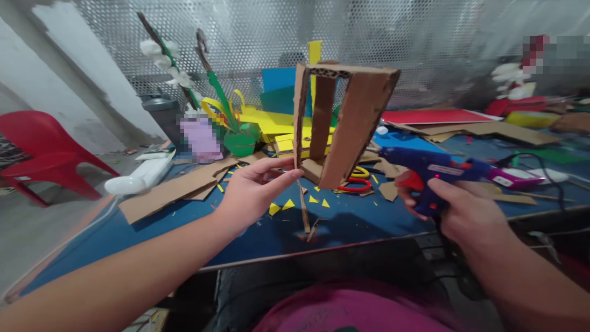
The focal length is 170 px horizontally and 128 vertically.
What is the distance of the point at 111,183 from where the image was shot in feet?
1.070

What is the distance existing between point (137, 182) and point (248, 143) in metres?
0.248

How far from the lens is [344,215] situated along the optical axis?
0.306 metres

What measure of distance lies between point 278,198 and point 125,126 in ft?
5.669

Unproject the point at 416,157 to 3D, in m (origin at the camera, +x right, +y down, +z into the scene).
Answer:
(0.123, -0.012, 0.181)

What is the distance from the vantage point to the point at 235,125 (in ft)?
1.348

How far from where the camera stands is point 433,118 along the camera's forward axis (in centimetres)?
58.3

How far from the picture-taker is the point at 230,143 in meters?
0.430

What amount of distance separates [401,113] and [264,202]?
25.24 inches

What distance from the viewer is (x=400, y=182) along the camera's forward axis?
21.5 cm

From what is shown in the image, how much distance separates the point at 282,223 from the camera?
0.293 meters

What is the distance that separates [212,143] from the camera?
43.7 centimetres

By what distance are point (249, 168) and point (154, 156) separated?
377 mm

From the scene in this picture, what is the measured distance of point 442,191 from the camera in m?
0.180

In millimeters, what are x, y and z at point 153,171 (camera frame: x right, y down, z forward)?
(-324, 16, 378)

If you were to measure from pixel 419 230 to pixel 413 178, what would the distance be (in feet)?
0.512

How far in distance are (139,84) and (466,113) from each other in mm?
1009

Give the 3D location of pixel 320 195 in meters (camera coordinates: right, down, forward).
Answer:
(0.050, 0.077, 0.346)
